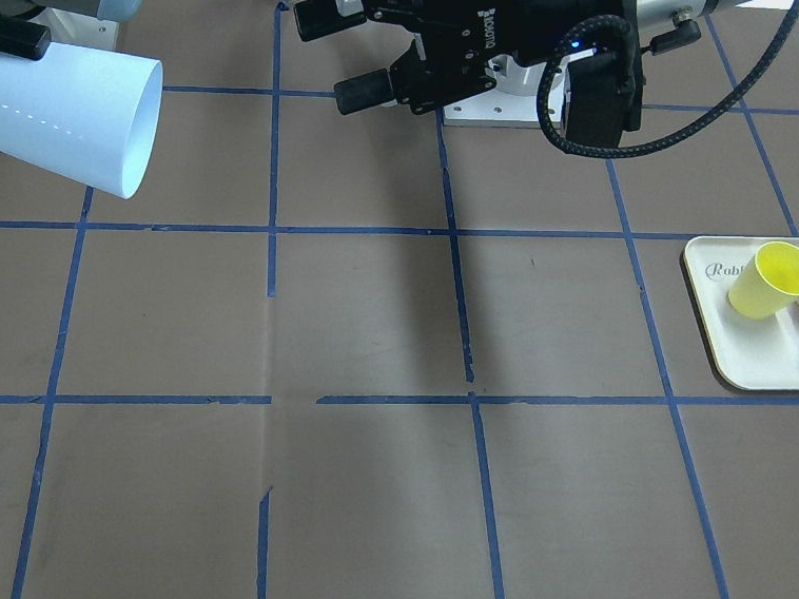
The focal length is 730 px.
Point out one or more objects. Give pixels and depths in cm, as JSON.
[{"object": "beige serving tray", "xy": [775, 350], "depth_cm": 90.9}, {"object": "yellow plastic cup", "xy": [773, 278], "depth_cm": 91.6}]
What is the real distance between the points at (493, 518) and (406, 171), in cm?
48.1
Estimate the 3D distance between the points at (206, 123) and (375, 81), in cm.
60.7
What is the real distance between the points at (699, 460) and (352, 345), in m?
0.417
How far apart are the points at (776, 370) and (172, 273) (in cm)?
75.4
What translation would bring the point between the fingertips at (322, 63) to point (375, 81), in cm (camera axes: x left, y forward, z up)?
-3.5, 3.7, 0.0
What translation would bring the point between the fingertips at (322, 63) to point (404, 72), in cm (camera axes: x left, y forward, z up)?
-5.4, 3.7, 0.6
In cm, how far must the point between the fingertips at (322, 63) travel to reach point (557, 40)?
13.8
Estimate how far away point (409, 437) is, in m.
0.836
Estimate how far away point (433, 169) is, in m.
1.030
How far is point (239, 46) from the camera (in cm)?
113.2
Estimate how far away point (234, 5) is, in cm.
117.5
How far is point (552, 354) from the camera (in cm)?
90.0
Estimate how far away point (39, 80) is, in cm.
36.2
